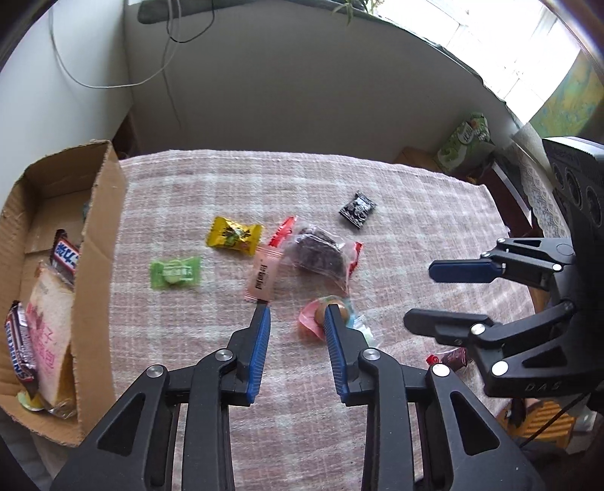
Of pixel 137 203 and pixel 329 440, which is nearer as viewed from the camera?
pixel 329 440

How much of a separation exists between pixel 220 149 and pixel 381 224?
62.2 cm

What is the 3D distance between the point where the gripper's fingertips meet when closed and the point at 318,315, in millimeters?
61

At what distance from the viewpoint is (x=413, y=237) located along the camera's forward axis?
0.855ft

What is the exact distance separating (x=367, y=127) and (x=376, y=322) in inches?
27.85

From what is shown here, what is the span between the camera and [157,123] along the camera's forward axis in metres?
0.52

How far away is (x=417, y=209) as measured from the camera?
0.934 feet

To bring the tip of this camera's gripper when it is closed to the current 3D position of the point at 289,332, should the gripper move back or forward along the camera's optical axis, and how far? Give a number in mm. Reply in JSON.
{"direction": "forward", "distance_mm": 53}

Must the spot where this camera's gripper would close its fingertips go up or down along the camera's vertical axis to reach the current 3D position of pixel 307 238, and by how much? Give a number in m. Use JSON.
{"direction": "up", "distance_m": 0.046}

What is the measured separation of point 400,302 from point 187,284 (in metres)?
0.20

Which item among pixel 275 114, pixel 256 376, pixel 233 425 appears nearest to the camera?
pixel 256 376

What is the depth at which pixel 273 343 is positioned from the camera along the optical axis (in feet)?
0.58

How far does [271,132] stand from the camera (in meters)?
0.66

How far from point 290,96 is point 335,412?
691 millimetres

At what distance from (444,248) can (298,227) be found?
208 mm

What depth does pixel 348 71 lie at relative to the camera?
0.49m

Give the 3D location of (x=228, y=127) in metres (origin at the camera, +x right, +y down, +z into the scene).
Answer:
(-0.207, -0.372, 0.605)

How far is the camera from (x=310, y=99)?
563 millimetres

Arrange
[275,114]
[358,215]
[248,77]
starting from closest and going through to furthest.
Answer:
1. [358,215]
2. [248,77]
3. [275,114]

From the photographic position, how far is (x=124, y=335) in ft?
0.48

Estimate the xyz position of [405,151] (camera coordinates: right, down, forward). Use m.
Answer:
(0.434, -0.402, 0.802)

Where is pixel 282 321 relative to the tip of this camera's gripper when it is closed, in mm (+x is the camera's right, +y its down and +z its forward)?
(-13, 23, 55)

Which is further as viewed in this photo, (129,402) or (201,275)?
(201,275)

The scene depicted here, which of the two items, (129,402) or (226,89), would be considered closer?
(129,402)

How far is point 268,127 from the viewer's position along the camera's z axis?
0.64 metres

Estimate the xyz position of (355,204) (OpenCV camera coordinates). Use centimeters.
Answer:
(6.3, -5.1, 24.4)

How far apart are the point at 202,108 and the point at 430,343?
0.72 meters
